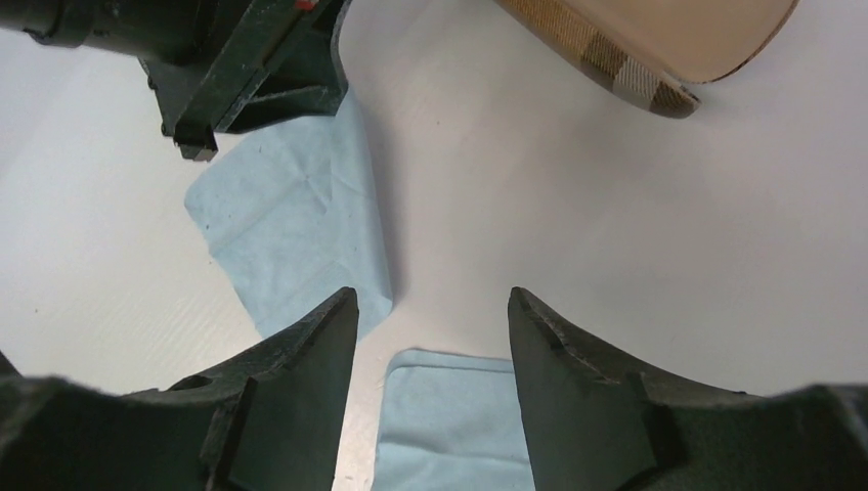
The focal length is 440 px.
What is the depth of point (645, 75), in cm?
16.4
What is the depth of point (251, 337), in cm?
23.1
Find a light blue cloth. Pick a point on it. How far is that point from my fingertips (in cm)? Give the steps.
Where the fingertips would meet: at (432, 296), depth ~ 14.9 cm
Light blue cloth: at (281, 202), depth ~ 24.3 cm
Ahead = object depth - fingertip depth = 24.3 - 14.9 = 9.4 cm
Right of the fingertips ~ -8.4 cm
Down from the fingertips ~ -4.1 cm
Distance = sqrt(ahead**2 + right**2 + down**2) = sqrt(9.4**2 + (-8.4)**2 + (-4.1)**2) = 13.3 cm
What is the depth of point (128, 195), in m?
0.26
